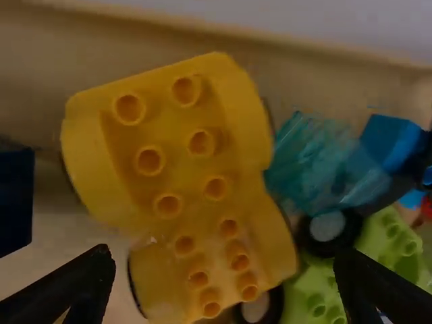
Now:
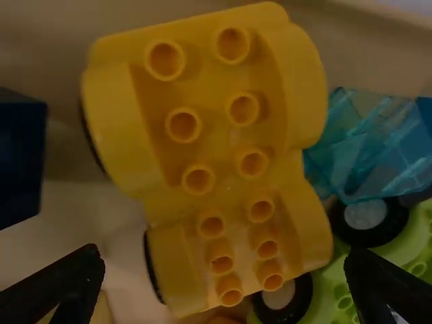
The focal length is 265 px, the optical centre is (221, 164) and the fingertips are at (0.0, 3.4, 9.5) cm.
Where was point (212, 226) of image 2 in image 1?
[184, 246]
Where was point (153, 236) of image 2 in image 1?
[133, 257]
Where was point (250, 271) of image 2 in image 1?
[225, 284]
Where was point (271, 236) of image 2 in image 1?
[242, 250]
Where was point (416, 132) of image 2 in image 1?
[358, 150]
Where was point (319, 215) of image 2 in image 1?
[282, 229]
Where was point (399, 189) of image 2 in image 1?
[355, 200]
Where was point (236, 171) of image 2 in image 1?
[201, 195]
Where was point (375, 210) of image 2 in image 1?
[335, 222]
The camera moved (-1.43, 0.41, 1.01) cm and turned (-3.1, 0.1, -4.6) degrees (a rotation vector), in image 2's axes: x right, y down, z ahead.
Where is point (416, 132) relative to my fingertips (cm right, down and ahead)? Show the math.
Match in image 1: (358, 150)
Lens distortion: small
Corrected for the turn = (358, 150) rotated by (3.1, -0.1, 4.6) degrees = (359, 147)
Parallax in x = 359 - 416 = -57 px
Pixels from centre = 359 - 221 = 138 px
Depth = (focal length · move right - pixels from centre · move ahead) / parallax = (265 · (-1.43) - 138 · 1.01) / (-57) = (-378.95 - 139.38) / (-57) = -518.33 / (-57) = 9.1 cm
Right of the camera = (x - centre x) · depth / focal length = (416 - 221) · 9.1 / 265 = 6.7 cm
Down from the camera = (y - centre y) · depth / focal length = (132 - 164) · 9.1 / 265 = -1.1 cm
From the fingertips = (right, down, depth) - fingertips = (6.7, -1.1, 9.1) - (0.0, 3.4, 9.5) = (6.7, -4.5, -0.4) cm
Would the fingertips close on that exact spot? no
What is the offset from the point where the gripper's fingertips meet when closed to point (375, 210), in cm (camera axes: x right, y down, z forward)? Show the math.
Match in image 1: (335, 222)
Lens distortion: small
Corrected for the turn = (335, 222) rotated by (3.1, -0.1, 4.6) degrees = (329, 216)
Parallax in x = 329 - 375 = -46 px
Pixels from centre = 329 - 221 = 108 px
Depth = (focal length · move right - pixels from centre · move ahead) / parallax = (265 · (-1.43) - 108 · 1.01) / (-46) = (-378.95 - 109.08) / (-46) = -488.03 / (-46) = 10.6 cm
Right of the camera = (x - centre x) · depth / focal length = (375 - 221) · 10.6 / 265 = 6.2 cm
Down from the camera = (y - centre y) · depth / focal length = (210 - 164) · 10.6 / 265 = 1.8 cm
From the fingertips = (right, down, depth) - fingertips = (6.2, 1.8, 10.6) - (0.0, 3.4, 9.5) = (6.2, -1.6, 1.1) cm
Would the fingertips close on that exact spot? no
